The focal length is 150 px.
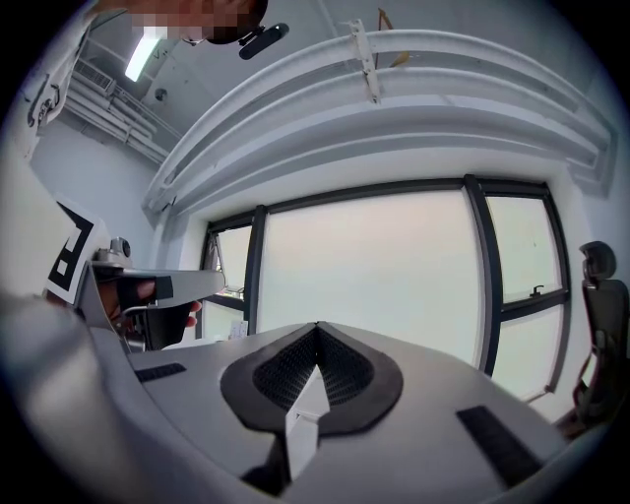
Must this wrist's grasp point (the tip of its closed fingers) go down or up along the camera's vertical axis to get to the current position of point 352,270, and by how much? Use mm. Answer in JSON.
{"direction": "down", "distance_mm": 79}

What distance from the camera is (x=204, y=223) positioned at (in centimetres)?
157.2

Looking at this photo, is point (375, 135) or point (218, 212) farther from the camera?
point (218, 212)

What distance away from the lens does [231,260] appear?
5.053ft

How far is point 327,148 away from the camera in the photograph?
83.6 centimetres

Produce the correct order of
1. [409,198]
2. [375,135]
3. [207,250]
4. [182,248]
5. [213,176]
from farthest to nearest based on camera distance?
[207,250] > [182,248] > [213,176] > [409,198] > [375,135]

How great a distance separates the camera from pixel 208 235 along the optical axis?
1.605 meters

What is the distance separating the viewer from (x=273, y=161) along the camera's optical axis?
3.272 feet

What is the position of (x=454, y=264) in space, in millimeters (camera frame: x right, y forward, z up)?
(823, 715, -86)

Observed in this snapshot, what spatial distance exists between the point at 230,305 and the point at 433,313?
61.63 inches

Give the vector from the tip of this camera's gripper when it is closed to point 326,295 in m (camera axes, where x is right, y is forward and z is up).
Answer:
(0.065, 0.876, -0.256)

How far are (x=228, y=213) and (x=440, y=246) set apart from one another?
6.109 feet

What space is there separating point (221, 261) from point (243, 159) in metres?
1.221

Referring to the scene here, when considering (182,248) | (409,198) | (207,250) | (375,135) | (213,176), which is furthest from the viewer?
(207,250)

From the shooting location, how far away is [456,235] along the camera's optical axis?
2.422 ft

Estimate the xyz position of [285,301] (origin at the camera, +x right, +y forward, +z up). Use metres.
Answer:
(-0.241, 1.085, -0.392)

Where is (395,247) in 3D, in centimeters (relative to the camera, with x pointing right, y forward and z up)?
(48.9, 88.2, 1.6)

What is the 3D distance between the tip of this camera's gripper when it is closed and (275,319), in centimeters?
114.4

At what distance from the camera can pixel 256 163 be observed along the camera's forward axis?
105.5 cm

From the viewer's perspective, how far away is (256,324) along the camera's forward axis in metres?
1.105

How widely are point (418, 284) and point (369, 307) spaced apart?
0.328 metres

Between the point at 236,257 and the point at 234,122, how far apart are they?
1.252 meters

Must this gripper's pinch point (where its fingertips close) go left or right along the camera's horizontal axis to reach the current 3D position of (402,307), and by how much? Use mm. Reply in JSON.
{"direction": "right", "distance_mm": 509}

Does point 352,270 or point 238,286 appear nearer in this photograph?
point 352,270

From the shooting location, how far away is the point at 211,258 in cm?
161.0

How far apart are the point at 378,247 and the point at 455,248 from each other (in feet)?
1.624

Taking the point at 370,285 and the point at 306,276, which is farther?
the point at 306,276
